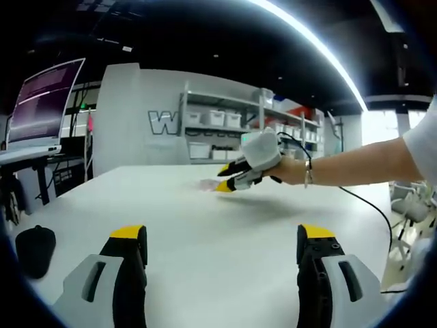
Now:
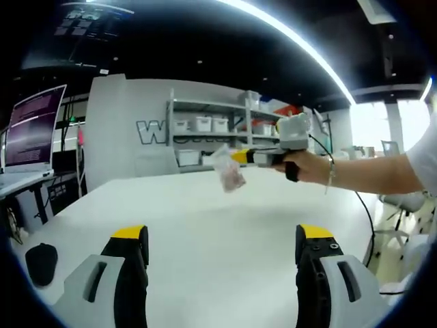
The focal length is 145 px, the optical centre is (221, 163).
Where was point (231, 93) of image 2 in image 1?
[246, 90]
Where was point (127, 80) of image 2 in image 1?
[141, 69]
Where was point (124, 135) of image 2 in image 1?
[135, 124]
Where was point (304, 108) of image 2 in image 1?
[316, 110]
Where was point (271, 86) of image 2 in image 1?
[284, 86]
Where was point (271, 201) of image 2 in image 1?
[292, 194]
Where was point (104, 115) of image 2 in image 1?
[116, 102]
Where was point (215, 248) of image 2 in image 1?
[247, 236]
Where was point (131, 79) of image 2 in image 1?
[145, 69]
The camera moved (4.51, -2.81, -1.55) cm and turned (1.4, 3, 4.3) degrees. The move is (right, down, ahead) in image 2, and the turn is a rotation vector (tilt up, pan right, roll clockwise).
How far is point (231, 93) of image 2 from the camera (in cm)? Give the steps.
In image 1: (246, 90)
Lens distortion: too large to triangulate
Estimated depth ≈ 349.0 cm
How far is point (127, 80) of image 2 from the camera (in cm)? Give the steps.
In image 1: (141, 69)
Lens distortion: too large to triangulate
Estimated depth ≈ 217.5 cm
